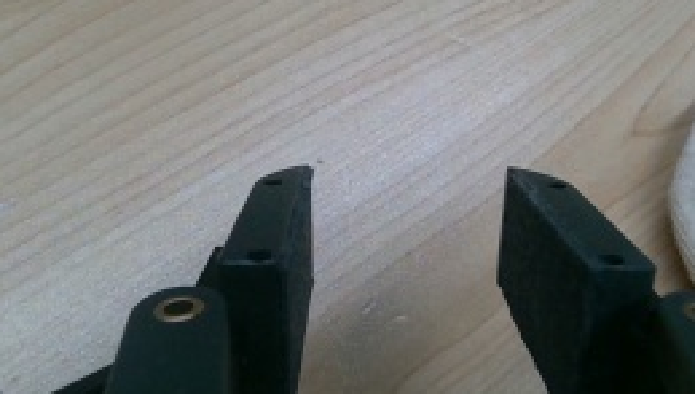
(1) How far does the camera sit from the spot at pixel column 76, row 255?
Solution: About 13.1 cm
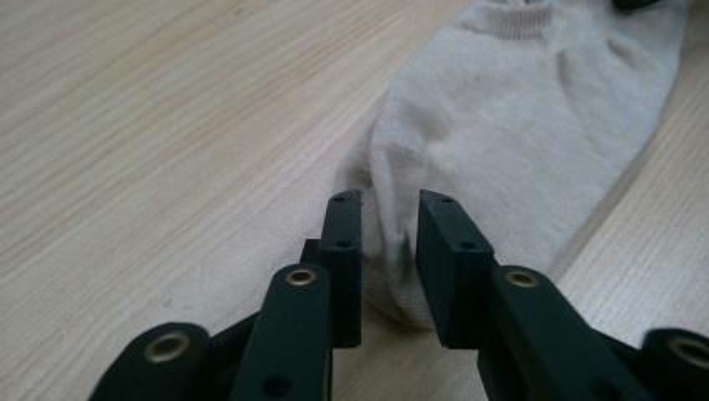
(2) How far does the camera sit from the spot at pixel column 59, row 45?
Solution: About 17.8 cm
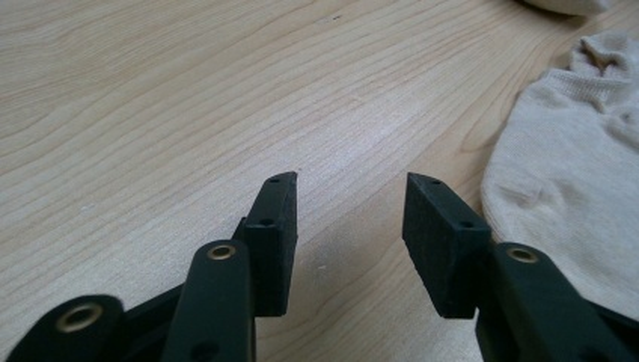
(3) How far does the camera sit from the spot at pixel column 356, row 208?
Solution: About 13.5 cm
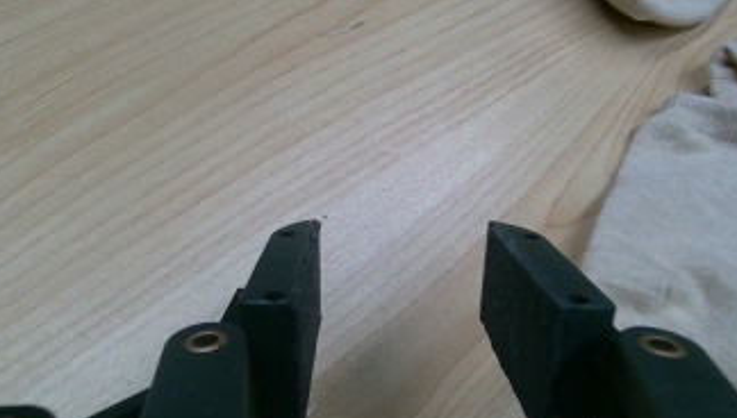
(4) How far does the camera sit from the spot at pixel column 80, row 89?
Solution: About 17.3 cm
